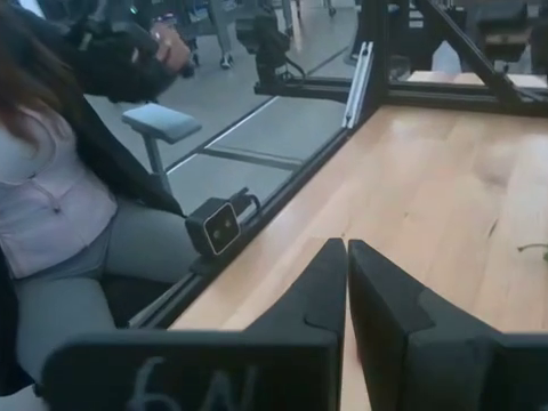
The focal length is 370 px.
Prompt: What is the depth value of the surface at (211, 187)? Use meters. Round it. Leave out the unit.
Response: 2.18

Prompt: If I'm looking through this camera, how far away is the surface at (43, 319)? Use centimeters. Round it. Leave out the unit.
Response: 65

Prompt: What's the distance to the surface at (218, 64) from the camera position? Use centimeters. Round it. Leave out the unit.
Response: 449

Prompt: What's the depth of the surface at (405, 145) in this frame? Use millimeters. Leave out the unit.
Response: 540

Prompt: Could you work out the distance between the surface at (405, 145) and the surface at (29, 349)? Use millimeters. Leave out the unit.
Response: 682

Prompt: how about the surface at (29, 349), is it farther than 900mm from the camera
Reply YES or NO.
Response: NO.

